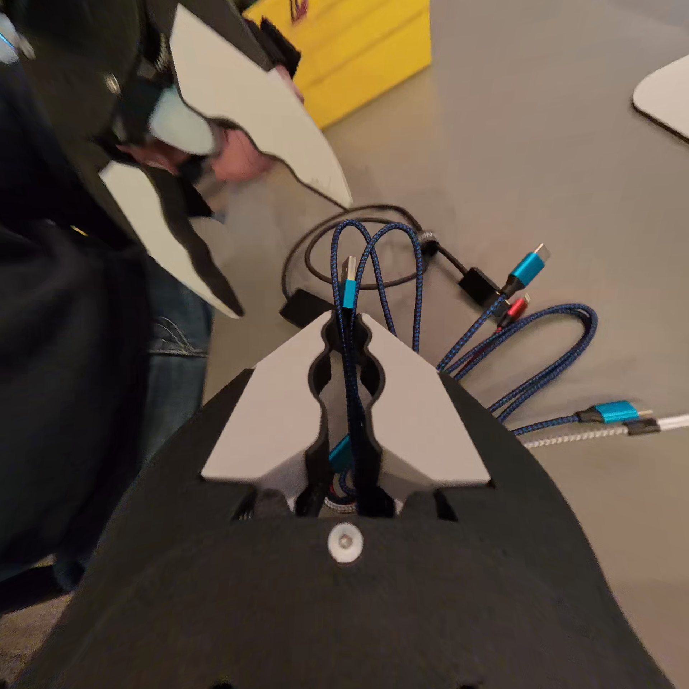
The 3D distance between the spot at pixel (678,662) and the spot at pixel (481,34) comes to 54.5 cm.
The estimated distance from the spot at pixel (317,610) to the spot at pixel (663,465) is 17.7 cm.
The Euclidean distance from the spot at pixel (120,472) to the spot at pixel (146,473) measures 30.7 cm.
